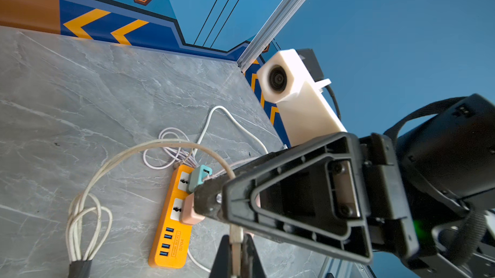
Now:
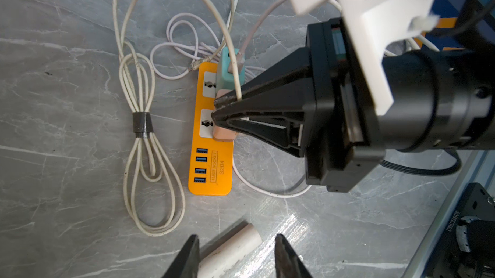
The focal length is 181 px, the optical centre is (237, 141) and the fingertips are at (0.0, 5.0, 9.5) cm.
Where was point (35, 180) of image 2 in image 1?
[8, 239]
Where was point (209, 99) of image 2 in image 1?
[182, 192]
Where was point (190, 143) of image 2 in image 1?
[161, 222]
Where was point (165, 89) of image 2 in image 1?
[147, 175]
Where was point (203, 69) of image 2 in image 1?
[181, 169]
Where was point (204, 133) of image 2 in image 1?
[174, 217]
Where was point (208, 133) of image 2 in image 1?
[176, 217]
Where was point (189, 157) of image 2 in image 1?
[157, 233]
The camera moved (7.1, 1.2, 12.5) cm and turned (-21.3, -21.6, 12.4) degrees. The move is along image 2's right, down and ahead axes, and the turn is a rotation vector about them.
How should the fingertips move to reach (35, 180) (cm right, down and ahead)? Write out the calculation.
In image 1: (8, 239)
Lens distortion: small
Corrected for the turn = (8, 239) rotated by (21.3, 21.6, -12.4) degrees = (156, 173)
Disparity in x = 156 - 35 = 121 px
Pixels from centre = 156 - 237 = -81 px
Depth = (focal length × move right - pixels from centre × move ahead) / disparity = (181 × 7.1 - (-81) × 12.5) / 121 = (1285.1 - (-1012.5)) / 121 = 2297.6 / 121 = 19.0 cm
Right of the camera ≈ -21.2 cm
Down from the camera ≈ 3.9 cm
Offset = (right, down, depth) - fingertips = (-21.2, 3.9, 19.0) - (0.0, 5.0, 9.5) = (-21.2, -1.1, 9.5) cm
Is that point where the fingertips would close? no
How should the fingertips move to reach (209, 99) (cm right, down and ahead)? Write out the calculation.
In image 1: (182, 192)
Lens distortion: small
Corrected for the turn = (182, 192) rotated by (21.3, 21.6, -12.4) degrees = (257, 125)
Disparity in x = 257 - 209 = 48 px
Pixels from centre = 257 - 237 = 20 px
Depth = (focal length × move right - pixels from centre × move ahead) / disparity = (181 × 7.1 - 20 × 12.5) / 48 = (1285.1 - 250) / 48 = 1035.1 / 48 = 21.6 cm
Right of the camera ≈ -3.3 cm
Down from the camera ≈ -4.7 cm
Offset = (right, down, depth) - fingertips = (-3.3, -4.7, 21.6) - (0.0, 5.0, 9.5) = (-3.3, -9.7, 12.1) cm
Is that point where the fingertips would close? no
